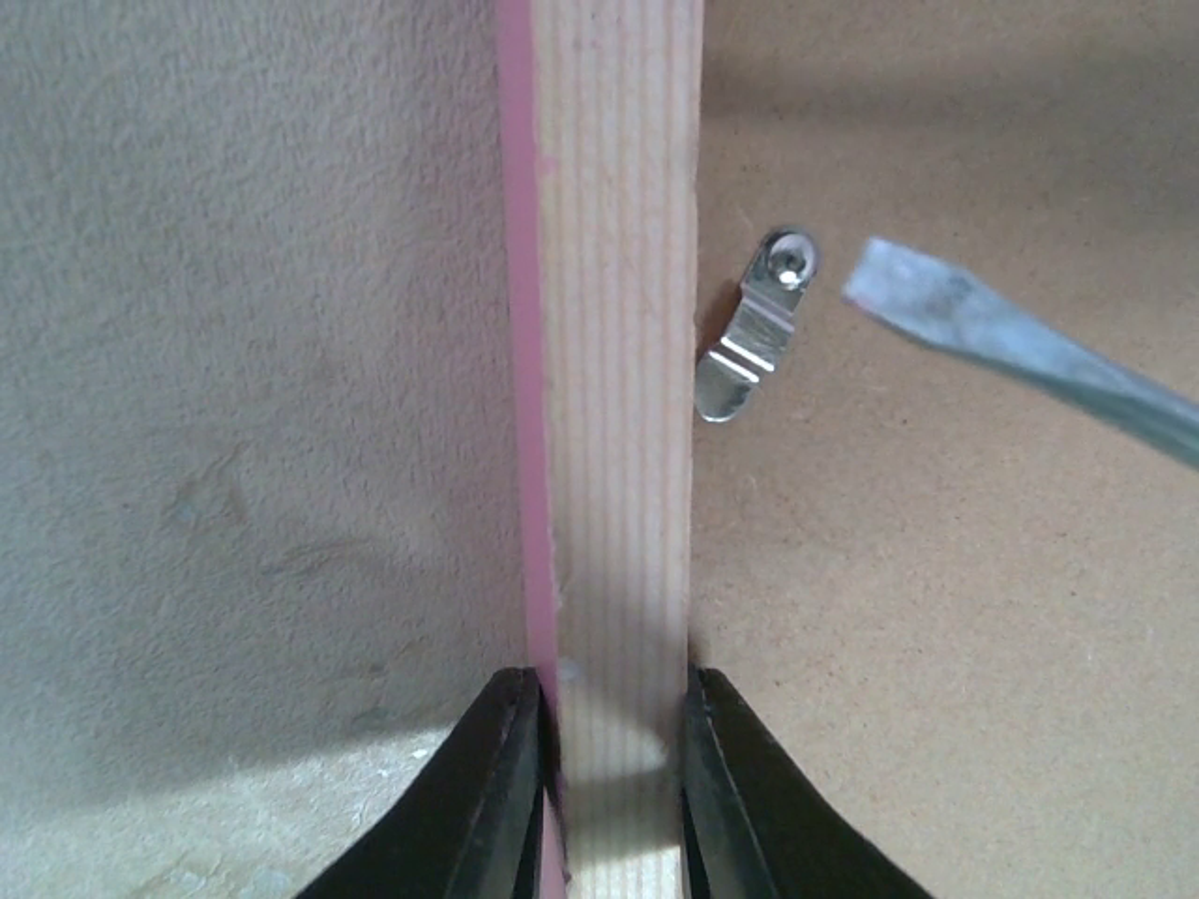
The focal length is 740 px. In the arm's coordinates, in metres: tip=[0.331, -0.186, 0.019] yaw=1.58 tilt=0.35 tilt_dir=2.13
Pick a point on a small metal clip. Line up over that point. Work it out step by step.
Small metal clip: pixel (780, 272)
Where the gripper would land: (612, 710)
Gap right in the image ~ 0.020 m
Gap up in the image ~ 0.055 m
Image right, in the arm's axes = (cos(yaw), sin(yaw)) = (cos(1.58), sin(1.58)) = (-0.009, 1.000)
Image up, in the arm's axes = (-sin(yaw), cos(yaw)) = (-1.000, -0.009)
Move = gap right * image right + gap up * image up = 0.020 * (-0.009, 1.000) + 0.055 * (-1.000, -0.009) = (-0.055, 0.020) m
Goal = tip + move = (0.331, -0.186) + (-0.055, 0.020) = (0.276, -0.166) m
Distance to move = sqrt((-0.055)**2 + 0.020**2) = 0.059 m
Lined up to begin with (within 0.02 m)? 0.059 >= 0.02, so no
